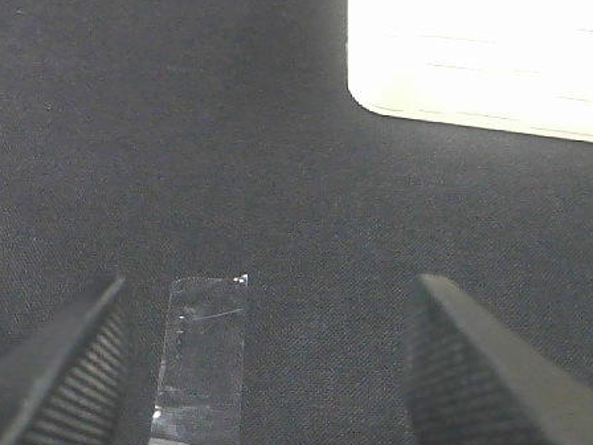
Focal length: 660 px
[request] From the jaws, how far left or right is the white bin at (519, 28)?
[reply] 14.9 cm right or so.
[request] How much up or down, in end-effector terms, separates the jaws' aim from the white bin at (519, 28)?
[reply] 0.3 cm up.
